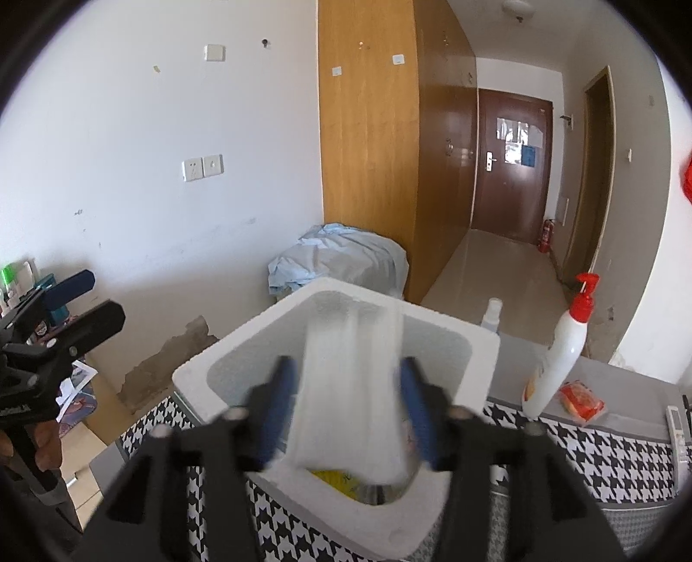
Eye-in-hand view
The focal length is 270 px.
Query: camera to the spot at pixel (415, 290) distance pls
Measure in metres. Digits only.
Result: 1.63
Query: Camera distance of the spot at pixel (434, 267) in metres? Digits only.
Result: 1.93
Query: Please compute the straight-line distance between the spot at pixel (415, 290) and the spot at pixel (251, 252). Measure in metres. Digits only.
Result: 1.00
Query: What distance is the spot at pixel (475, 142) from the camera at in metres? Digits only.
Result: 2.72
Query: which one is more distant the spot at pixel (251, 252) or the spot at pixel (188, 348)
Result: spot at pixel (251, 252)
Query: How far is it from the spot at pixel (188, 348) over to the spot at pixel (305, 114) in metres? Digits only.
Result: 1.33
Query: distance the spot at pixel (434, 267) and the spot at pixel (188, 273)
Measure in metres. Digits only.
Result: 1.64
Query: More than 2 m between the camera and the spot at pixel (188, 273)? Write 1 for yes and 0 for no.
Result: 0
